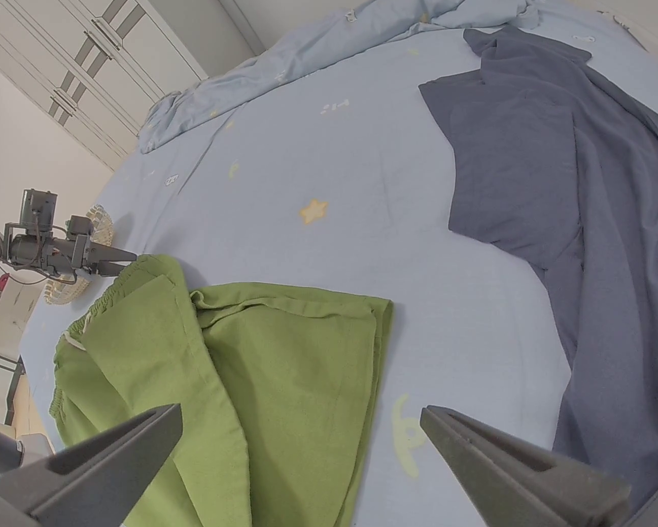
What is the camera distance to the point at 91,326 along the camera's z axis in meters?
0.24

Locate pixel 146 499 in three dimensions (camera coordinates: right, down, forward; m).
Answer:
(-0.157, 0.209, 0.144)

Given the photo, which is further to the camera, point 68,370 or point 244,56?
point 244,56

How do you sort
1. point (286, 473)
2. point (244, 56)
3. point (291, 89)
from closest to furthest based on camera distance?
point (286, 473)
point (291, 89)
point (244, 56)

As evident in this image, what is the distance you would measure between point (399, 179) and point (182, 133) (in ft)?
2.66

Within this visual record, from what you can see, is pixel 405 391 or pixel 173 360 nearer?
pixel 405 391

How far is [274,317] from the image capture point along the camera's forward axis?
21.0 centimetres

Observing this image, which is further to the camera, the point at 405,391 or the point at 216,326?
the point at 216,326

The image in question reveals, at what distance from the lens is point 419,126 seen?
302 mm

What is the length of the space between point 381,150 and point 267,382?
0.28m

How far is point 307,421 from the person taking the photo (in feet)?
0.54

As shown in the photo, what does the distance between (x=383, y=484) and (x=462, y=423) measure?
102mm

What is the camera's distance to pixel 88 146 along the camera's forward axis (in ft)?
5.11

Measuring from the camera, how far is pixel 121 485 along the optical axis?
0.04m

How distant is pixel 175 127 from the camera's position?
750 millimetres

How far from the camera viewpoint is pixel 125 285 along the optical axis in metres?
0.34

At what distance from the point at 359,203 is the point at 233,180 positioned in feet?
0.78

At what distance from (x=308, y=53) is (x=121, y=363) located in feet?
2.35

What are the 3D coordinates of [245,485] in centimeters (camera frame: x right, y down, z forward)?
(-5.2, 14.8, 13.4)

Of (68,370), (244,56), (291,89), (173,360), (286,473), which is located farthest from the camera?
(244,56)

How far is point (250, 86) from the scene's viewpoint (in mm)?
622

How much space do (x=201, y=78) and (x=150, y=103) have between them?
0.44m

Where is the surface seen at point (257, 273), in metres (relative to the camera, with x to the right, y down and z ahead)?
(-0.074, 0.011, 0.268)
